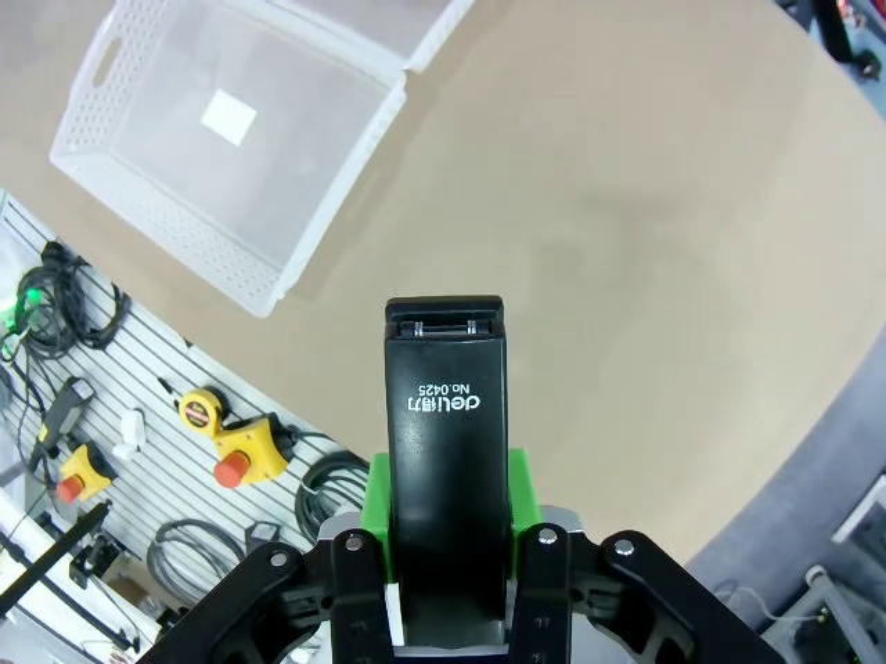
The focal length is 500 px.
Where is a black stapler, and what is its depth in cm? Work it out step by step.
Location: (443, 441)
Edge pixels: (391, 472), (508, 470)
Apparent size = √((508 − 391)² + (472 − 470)²) = 117 px
Physical size ≈ 2.6 cm
Distance from the camera = focal length × physical size / apparent size = 500 × 2.6 / 117 = 11.1 cm
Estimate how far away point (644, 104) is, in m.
0.360
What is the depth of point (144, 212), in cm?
37.7
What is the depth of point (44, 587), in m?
0.692
